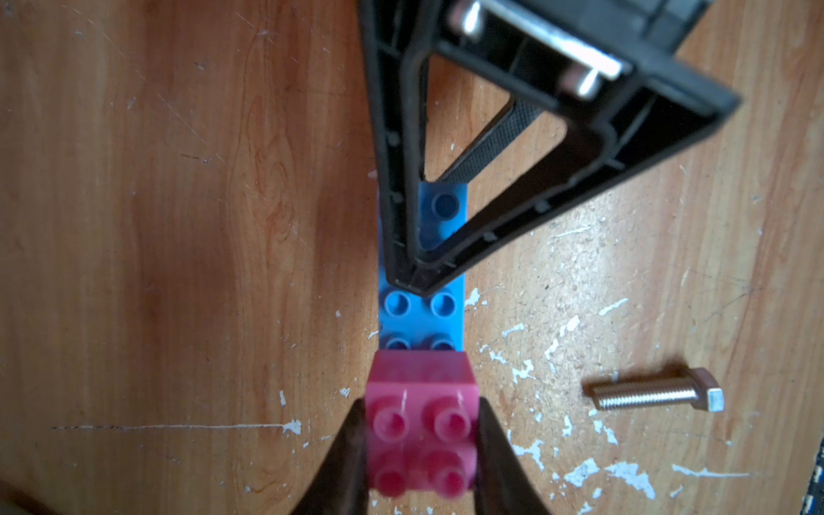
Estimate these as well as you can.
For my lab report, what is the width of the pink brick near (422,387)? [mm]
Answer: 28
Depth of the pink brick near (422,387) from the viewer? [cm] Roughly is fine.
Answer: 8
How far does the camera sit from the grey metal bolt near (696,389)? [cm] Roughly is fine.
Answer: 17
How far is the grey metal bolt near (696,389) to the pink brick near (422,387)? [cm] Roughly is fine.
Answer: 19
